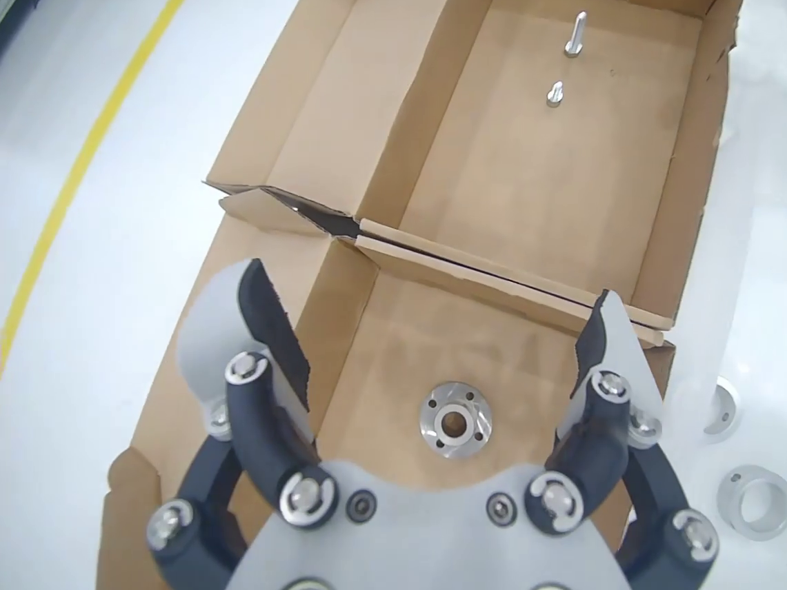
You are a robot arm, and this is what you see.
The real width of the metal flanged bushing near 455,413 is roughly 5.6 cm.
Relative to the camera, the metal flanged bushing near 455,413 sits at a depth of 24.9 cm.
